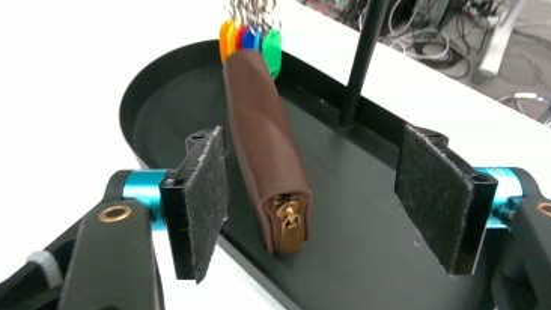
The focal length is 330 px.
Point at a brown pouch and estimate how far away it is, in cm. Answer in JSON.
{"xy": [277, 185], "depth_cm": 16.8}
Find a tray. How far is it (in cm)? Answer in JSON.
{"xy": [363, 285], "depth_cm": 20.1}
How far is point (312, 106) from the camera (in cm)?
28.5
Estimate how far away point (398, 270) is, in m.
0.207
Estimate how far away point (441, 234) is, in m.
0.090
